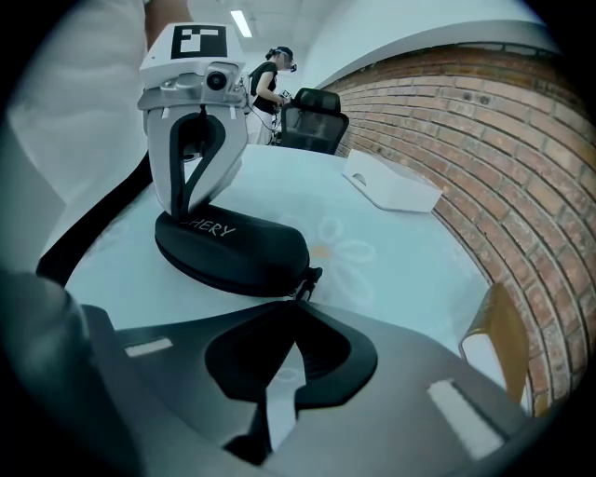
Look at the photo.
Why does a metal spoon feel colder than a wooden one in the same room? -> Metal conducts heat away from your hand faster than wood does.
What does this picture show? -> A wide-angle view from a gripper shows another gripper at a black zippered case on a pale table, with a brick wall to the right and a person in the background.
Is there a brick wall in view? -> Yes, on the right.
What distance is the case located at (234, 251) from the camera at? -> 9.3cm
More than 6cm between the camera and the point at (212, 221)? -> yes
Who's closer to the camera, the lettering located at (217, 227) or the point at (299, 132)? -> the lettering located at (217, 227)
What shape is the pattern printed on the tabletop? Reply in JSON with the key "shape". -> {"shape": "flower"}
